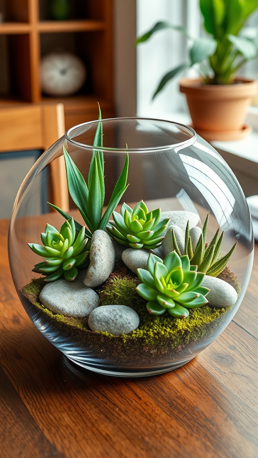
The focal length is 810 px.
I'd like the distance from the camera to the white decorative ball seen at [62, 74].
A: 326.7 centimetres
B: 468.7 centimetres
C: 227.7 centimetres
C: 227.7 centimetres
What's the actual width across the terracotta pot seen at [219, 108]?
A: 32.7 centimetres
B: 15.6 centimetres
B: 15.6 centimetres
In the real world, how long is the spiky aloe plant seen at [93, 188]?
A: 8.7 centimetres
B: 14.6 centimetres
B: 14.6 centimetres
will need to grip the white decorative ball seen at [62, 74], how wide is it
A: 13.0 centimetres
B: 26.8 centimetres
A: 13.0 centimetres
Does the glass bowl terrarium seen at [131, 246] have a width larger than 10 centimetres?
A: Yes
B: No
A: Yes
How far does the glass bowl terrarium seen at [131, 246] lie from the point of view of this shot?
A: 88.9 centimetres
B: 45.5 centimetres
C: 23.3 centimetres
D: 11.9 centimetres
A: 88.9 centimetres
Nearer to camera: the terracotta pot seen at [219, 108], or the white rounded stone seen at [69, 298]?
A: the white rounded stone
B: the terracotta pot
A: the white rounded stone
